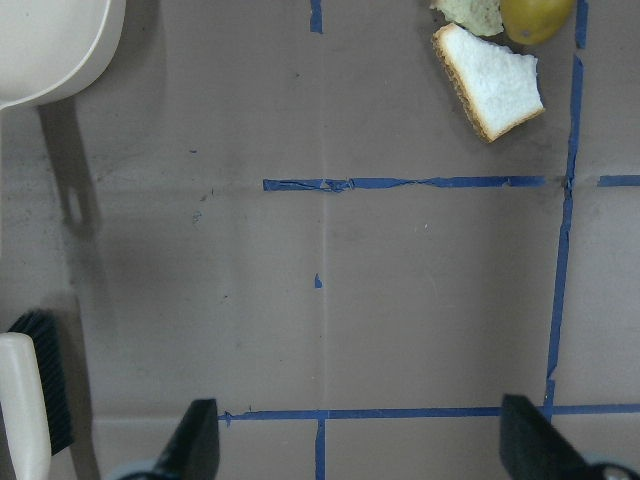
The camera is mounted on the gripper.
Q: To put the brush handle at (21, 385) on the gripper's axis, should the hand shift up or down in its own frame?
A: down
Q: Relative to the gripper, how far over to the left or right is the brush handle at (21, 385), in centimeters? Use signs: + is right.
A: -28.4
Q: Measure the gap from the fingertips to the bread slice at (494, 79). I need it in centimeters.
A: 34.8
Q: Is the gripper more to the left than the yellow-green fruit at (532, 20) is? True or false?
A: True.
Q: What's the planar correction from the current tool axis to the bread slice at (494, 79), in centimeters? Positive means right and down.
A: [13.9, -17.0]
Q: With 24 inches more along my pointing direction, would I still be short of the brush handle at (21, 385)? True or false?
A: False.
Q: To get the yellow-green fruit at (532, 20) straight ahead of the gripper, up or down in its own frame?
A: up
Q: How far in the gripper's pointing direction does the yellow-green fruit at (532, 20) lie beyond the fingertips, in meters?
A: 0.232
